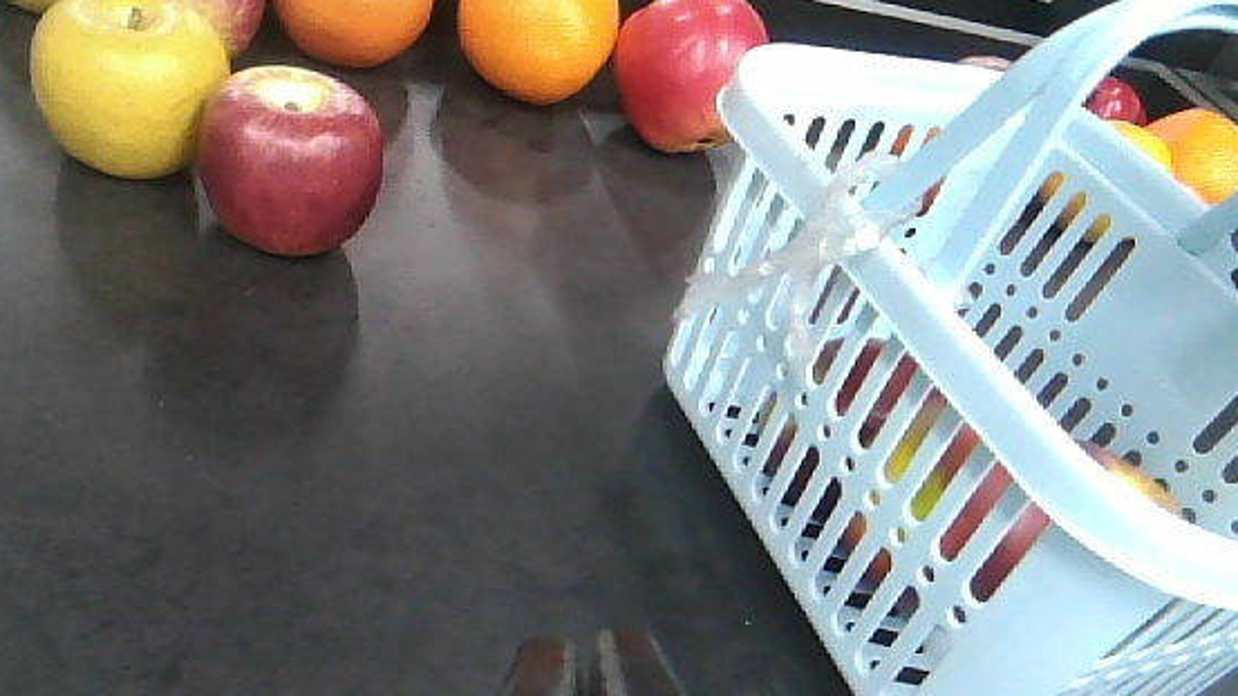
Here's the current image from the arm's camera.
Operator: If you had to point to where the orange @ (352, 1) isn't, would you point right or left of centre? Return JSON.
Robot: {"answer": "right"}
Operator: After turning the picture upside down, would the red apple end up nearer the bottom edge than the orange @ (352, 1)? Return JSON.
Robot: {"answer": "no"}
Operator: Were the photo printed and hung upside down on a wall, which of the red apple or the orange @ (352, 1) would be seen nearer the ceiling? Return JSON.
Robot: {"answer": "the red apple"}
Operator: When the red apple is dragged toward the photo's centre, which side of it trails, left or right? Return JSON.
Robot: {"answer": "left"}
